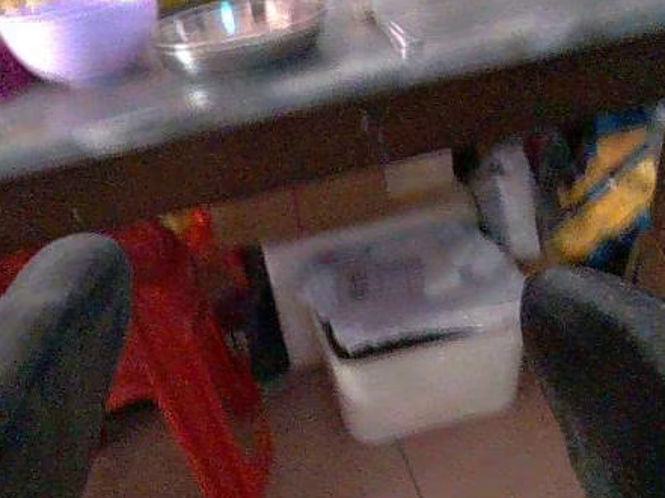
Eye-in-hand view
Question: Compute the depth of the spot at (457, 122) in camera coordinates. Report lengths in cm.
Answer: 49.2 cm

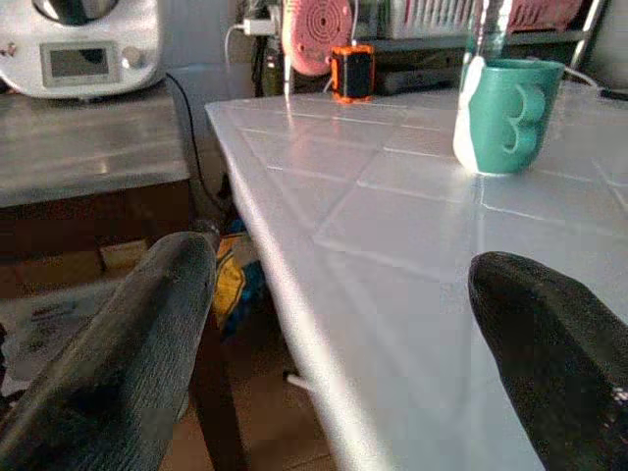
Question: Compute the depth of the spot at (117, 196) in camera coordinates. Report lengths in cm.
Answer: 40.9 cm

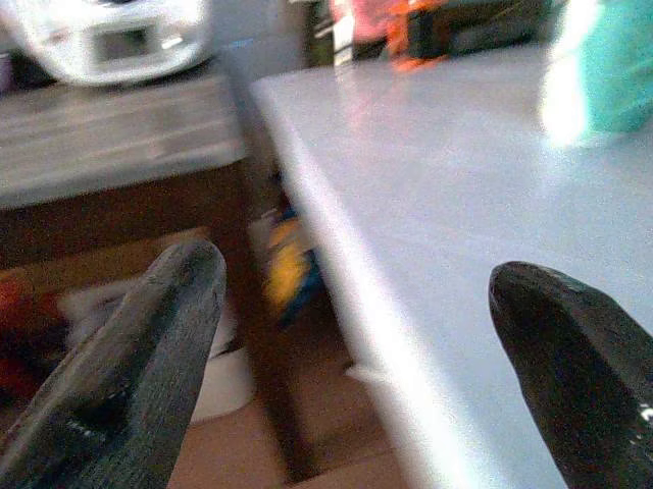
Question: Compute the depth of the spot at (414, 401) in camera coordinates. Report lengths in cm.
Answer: 15.8 cm

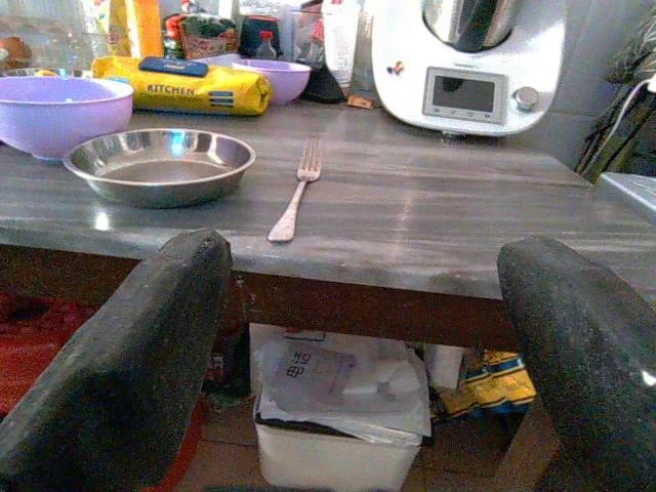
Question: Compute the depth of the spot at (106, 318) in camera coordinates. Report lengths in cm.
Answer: 6.4 cm

